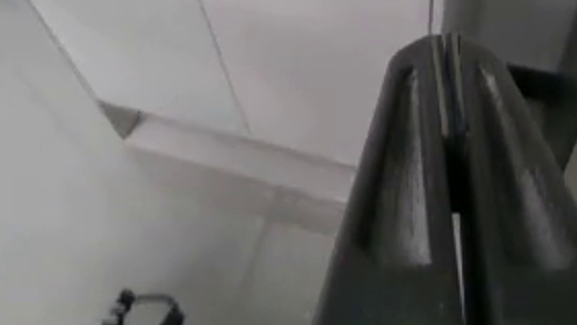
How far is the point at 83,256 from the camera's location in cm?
110.7

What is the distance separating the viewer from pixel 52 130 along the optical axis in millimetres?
1190

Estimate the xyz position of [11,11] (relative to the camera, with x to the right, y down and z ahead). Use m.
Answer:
(-0.504, -0.282, 1.310)

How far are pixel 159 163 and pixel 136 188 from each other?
0.166 feet

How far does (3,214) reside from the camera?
1.157m

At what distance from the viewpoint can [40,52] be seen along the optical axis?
125.8 centimetres

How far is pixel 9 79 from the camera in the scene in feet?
4.099

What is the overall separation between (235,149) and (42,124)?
1.108 ft

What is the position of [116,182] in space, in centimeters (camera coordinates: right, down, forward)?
(-26.8, 2.8, 113.5)

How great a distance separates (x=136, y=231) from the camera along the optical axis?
1.101 metres

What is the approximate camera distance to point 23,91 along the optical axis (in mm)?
1234

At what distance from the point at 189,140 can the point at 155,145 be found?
0.057 metres

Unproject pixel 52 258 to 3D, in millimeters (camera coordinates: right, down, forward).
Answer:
(-353, 142, 1115)

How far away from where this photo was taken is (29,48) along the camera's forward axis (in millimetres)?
1267

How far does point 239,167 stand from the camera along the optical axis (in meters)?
1.096

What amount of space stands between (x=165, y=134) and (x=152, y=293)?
0.251 m
